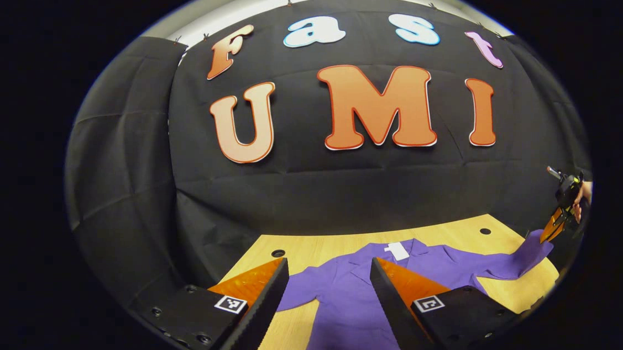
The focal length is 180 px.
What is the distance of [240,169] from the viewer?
0.708 m

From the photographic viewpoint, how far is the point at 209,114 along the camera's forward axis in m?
0.666

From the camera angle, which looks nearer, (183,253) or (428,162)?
(428,162)

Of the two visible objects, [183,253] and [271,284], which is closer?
[271,284]

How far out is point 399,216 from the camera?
0.637 meters

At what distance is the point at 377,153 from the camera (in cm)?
56.8

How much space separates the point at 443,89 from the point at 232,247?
1.262 m

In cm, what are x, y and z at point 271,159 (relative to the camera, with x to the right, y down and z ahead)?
(-15.5, -6.9, 66.2)

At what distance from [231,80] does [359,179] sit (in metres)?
0.710

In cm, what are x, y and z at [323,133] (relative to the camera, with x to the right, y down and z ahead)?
(3.9, -16.2, 58.5)

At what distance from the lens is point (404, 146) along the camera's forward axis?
52.3cm

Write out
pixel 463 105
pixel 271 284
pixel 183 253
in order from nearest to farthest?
pixel 271 284, pixel 463 105, pixel 183 253

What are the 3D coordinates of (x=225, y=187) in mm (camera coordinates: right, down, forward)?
(-402, 62, 752)

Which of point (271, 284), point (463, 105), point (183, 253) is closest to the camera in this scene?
point (271, 284)

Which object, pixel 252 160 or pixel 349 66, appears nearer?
pixel 349 66

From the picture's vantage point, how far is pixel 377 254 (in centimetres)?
54.4

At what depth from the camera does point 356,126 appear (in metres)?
0.544

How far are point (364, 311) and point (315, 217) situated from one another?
467 mm

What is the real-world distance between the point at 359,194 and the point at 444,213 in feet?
1.303

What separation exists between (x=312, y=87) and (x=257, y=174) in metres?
0.434

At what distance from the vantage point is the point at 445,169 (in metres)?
0.510

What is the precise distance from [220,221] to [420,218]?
38.28 inches

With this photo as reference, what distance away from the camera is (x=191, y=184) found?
78.5 cm
